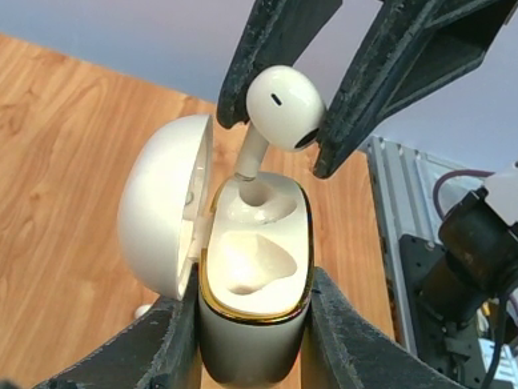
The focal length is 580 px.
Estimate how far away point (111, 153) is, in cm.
62.4
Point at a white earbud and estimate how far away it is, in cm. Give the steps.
Location: (284, 99)
Opposite edges: (249, 120), (318, 131)
Size in the image = √((318 − 249)² + (131 − 120)²) = 70 px
Actual size ≈ 1.5 cm
Distance from the camera = focal length × actual size / size in the image = 580 × 1.5 / 70 = 12.4 cm
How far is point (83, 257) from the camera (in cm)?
51.1
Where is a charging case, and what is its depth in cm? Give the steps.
Location: (244, 236)
Opposite edges: (149, 140), (300, 340)
Size in the image = √((300 − 149)² + (340 − 140)²) = 251 px
Actual size ≈ 5.0 cm
Distance from the camera = focal length × actual size / size in the image = 580 × 5.0 / 251 = 11.6 cm
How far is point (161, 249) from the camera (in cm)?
10.2
